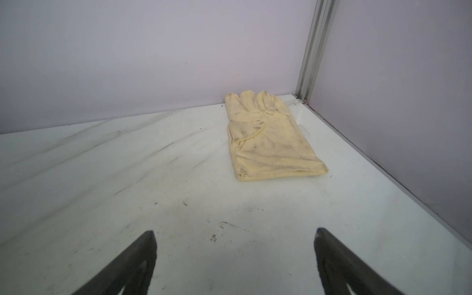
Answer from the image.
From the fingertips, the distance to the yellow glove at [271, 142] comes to 20 centimetres.
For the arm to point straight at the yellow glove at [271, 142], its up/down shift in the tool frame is 4 centimetres down.
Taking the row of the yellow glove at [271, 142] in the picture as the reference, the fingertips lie below it.
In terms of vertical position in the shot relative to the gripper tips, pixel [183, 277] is further down.
